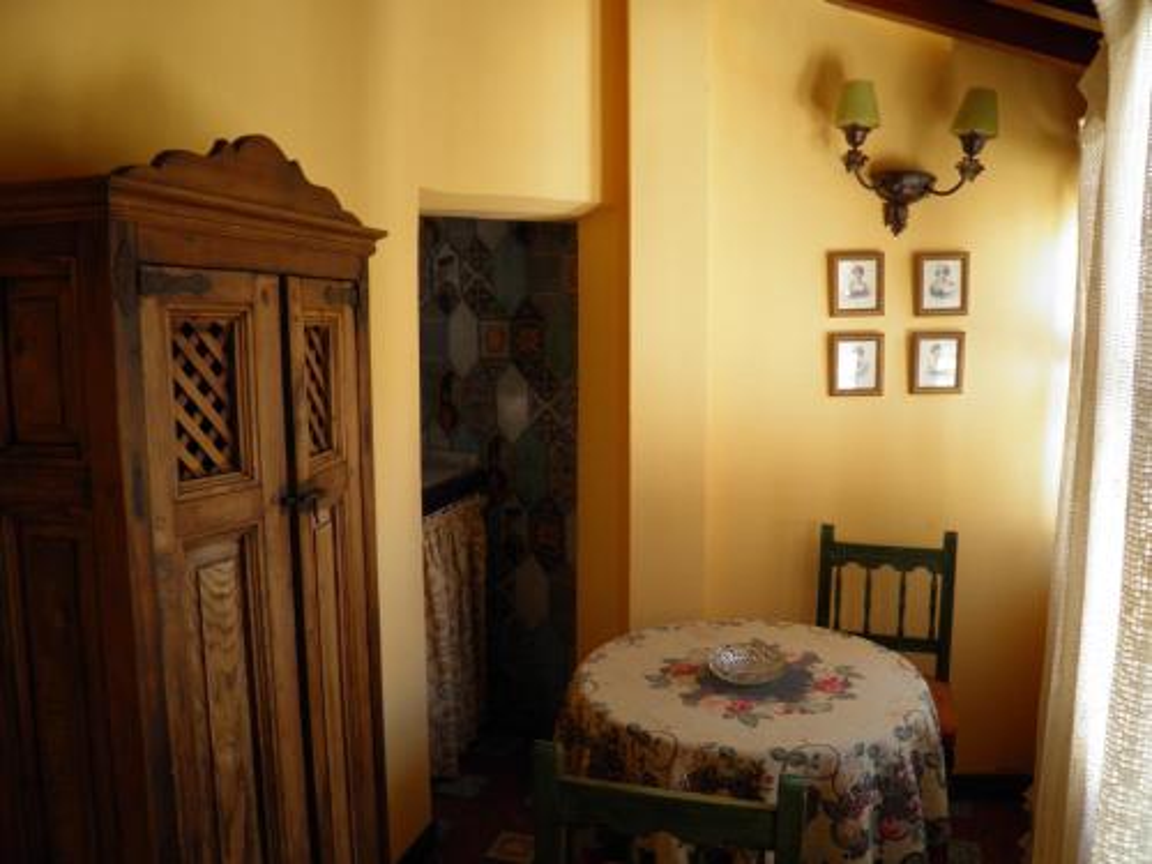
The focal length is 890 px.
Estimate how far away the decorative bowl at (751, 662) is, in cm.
208.2
